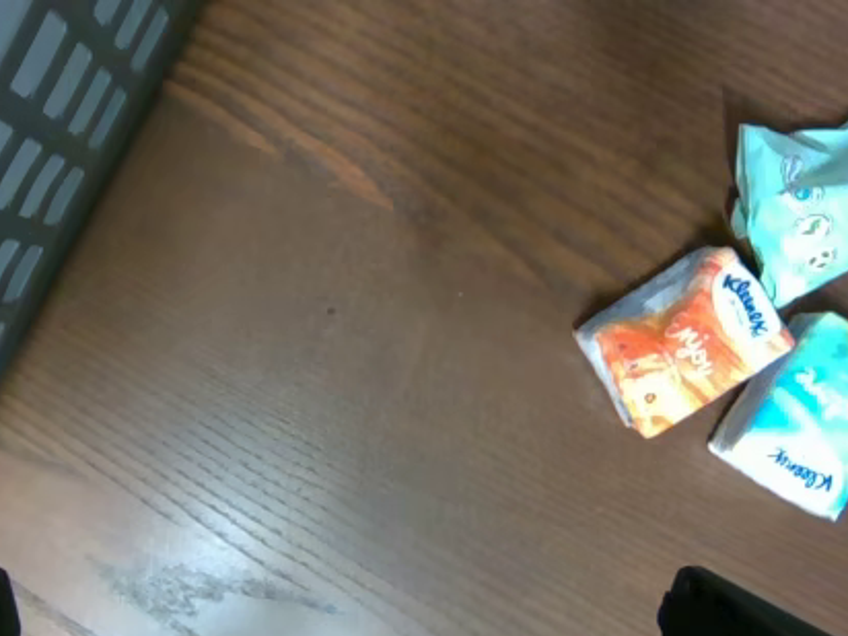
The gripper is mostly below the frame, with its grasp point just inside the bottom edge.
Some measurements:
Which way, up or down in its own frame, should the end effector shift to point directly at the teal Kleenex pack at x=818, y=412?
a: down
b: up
a
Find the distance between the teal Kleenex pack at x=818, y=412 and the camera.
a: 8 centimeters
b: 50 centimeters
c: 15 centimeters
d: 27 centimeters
d
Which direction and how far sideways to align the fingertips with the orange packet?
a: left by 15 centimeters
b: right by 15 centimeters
b
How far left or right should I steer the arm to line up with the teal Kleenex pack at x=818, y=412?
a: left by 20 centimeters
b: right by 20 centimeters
b
